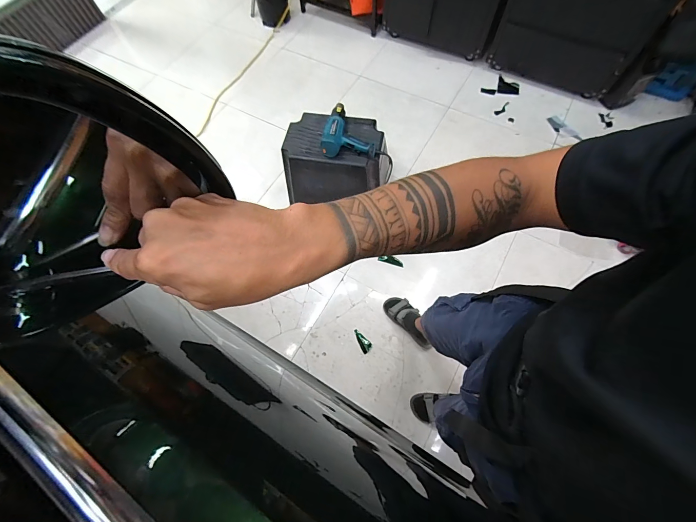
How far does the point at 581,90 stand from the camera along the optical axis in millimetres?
1716

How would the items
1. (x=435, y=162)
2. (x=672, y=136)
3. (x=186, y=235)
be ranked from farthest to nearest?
1. (x=435, y=162)
2. (x=672, y=136)
3. (x=186, y=235)

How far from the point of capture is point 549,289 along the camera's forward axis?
1.553 feet

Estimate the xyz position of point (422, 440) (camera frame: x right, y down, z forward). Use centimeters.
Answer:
(27.1, 65.8, 114.1)

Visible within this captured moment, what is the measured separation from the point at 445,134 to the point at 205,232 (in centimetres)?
183.8

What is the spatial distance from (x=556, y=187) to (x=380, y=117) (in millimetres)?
1728

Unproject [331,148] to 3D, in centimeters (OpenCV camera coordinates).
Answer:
(-6.4, -41.8, 115.4)

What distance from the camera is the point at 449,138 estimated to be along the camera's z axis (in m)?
1.747

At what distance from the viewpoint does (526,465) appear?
1.153ft

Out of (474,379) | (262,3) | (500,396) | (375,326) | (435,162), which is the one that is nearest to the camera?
(500,396)

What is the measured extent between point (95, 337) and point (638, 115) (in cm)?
248.0

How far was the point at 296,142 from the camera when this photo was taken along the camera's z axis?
123.2 centimetres

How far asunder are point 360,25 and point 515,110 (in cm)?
122.1

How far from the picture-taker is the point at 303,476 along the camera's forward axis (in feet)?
1.165

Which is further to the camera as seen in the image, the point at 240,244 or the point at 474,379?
the point at 474,379

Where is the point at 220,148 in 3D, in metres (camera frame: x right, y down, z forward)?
(-0.738, -0.653, 1.792)

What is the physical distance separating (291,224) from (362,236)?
48 mm

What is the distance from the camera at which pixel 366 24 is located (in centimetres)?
214.2

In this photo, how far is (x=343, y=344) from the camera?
1306 mm

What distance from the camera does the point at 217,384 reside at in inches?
16.47

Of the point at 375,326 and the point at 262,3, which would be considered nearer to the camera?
the point at 375,326

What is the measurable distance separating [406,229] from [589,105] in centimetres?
214.1
